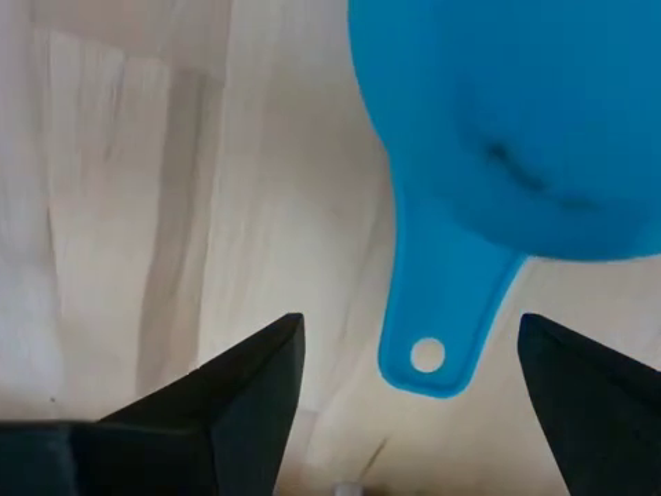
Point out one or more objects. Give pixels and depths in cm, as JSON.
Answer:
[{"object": "light blue measuring cup", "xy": [572, 124], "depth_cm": 9.9}]

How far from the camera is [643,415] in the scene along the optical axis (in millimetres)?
60

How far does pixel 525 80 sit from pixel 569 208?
3.3 cm

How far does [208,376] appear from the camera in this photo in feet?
0.240

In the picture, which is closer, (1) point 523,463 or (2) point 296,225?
(2) point 296,225

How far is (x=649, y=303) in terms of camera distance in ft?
0.392

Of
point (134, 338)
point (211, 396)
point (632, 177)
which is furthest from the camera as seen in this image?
point (134, 338)

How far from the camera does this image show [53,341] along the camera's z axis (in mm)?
151

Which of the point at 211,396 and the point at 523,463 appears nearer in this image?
the point at 211,396

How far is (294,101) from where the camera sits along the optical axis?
10.8cm

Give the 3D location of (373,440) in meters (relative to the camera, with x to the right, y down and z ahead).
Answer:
(0.015, 0.067, 0.155)

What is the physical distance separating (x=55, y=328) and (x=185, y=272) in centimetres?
5.1

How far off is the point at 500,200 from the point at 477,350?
4.8 centimetres

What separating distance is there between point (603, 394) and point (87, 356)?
0.150 m

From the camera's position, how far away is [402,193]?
11.3 centimetres

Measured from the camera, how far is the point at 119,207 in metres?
0.127

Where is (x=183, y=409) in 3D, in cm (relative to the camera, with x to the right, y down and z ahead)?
(-2.0, 2.2, 6.3)

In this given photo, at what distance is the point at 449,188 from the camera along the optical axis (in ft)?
0.356
